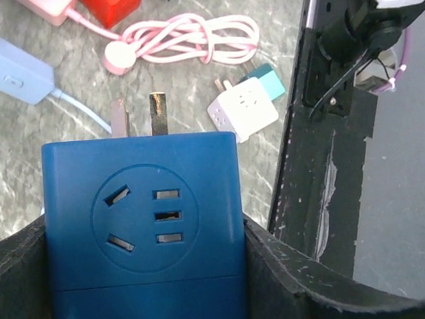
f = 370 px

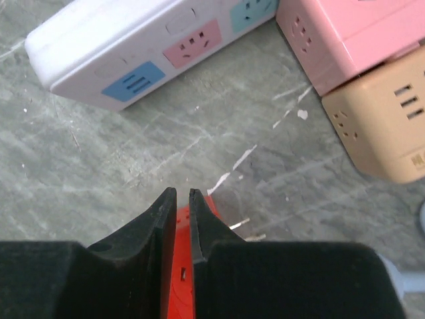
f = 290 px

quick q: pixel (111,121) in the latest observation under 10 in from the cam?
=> Yes
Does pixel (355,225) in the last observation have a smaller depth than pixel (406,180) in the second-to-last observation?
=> Yes
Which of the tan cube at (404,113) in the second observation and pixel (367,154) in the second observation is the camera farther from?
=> pixel (367,154) in the second observation
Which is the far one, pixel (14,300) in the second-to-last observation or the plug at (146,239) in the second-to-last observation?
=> plug at (146,239) in the second-to-last observation
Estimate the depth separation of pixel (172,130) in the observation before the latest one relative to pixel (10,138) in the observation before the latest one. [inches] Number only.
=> 2.5
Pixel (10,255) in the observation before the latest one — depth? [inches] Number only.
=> 3.4
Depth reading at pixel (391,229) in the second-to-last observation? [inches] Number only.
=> 20.7
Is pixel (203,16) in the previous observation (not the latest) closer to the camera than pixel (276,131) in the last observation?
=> No
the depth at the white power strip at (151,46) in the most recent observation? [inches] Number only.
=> 5.6
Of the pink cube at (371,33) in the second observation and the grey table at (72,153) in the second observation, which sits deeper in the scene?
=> grey table
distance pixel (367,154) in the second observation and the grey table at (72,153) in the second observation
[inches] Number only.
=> 7.9
